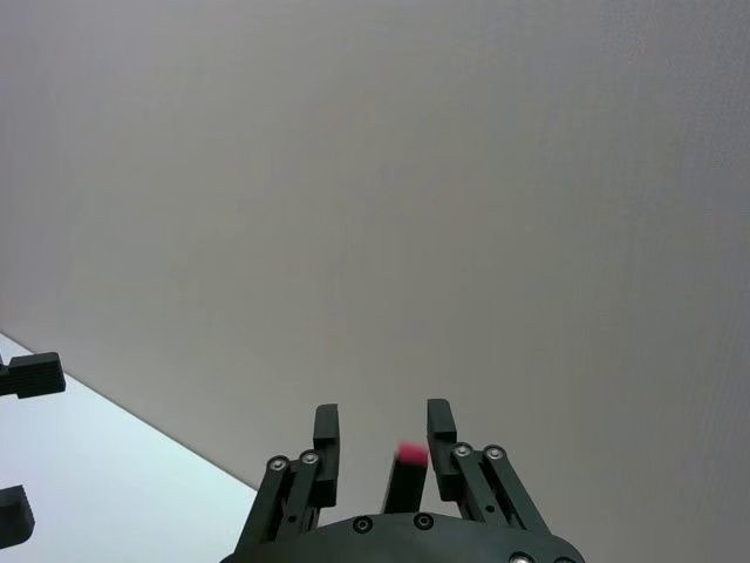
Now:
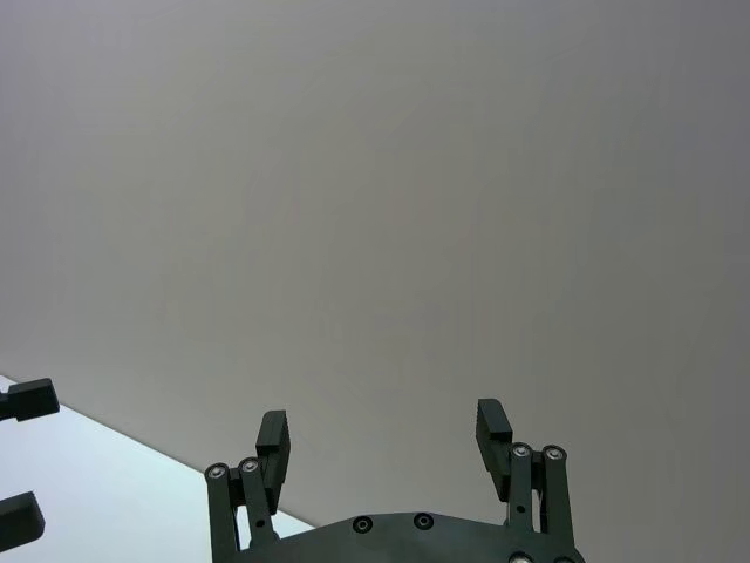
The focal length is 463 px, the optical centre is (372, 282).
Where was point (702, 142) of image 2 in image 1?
out of view
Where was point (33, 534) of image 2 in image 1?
[22, 535]
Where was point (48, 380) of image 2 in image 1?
[55, 354]
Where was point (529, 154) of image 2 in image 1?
[619, 136]
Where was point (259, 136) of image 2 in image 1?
[303, 106]
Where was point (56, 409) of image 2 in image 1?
[61, 388]
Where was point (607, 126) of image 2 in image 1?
[724, 104]
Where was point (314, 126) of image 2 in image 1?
[365, 96]
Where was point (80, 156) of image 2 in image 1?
[110, 121]
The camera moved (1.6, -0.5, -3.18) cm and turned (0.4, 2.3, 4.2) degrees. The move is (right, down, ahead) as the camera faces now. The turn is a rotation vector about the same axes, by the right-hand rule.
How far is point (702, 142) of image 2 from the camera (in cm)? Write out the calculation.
Match in image 1: out of view, so can't triangulate
Depth by eye ≈ 21.0 cm
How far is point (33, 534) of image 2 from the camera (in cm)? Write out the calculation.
Match in image 1: (22, 535)
Lens distortion: small
Corrected for the turn = (22, 535) rotated by (-0.4, -2.3, -4.2) degrees = (11, 574)
Parallax in y = 574 - 534 = 40 px
Pixels from centre = 574 - 282 = 292 px
Depth = (focal length · move down - pixels from centre · move ahead) / parallax = (463 · (-0.5) - 292 · (-3.18)) / 40 = (-231.5 - (-928.56)) / 40 = 697.06 / 40 = 17.4 cm
